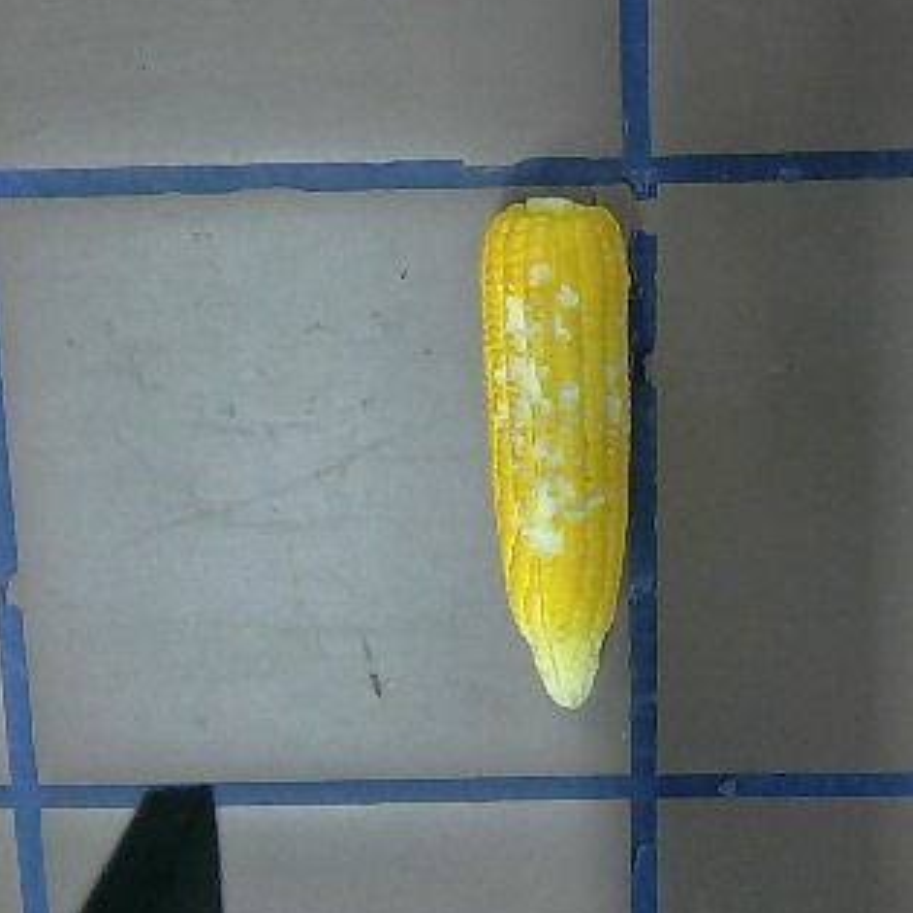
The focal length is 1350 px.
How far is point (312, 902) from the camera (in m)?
0.530
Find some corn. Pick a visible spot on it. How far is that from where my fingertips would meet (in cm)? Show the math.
Where the fingertips would meet: at (618, 814), depth ≈ 16.0 cm
Corn: at (553, 266), depth ≈ 43.2 cm
Forward = object depth - fingertip depth = 43.2 - 16.0 = 27.2 cm
Right of the fingertips ≈ 0.0 cm
Down from the fingertips ≈ -7.8 cm
Total distance = sqrt(forward^2 + right^2 + down^2) = sqrt(27.2^2 + 0.0^2 + (-7.8)^2) = 28.3 cm
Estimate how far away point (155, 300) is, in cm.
48.4
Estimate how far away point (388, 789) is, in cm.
52.0
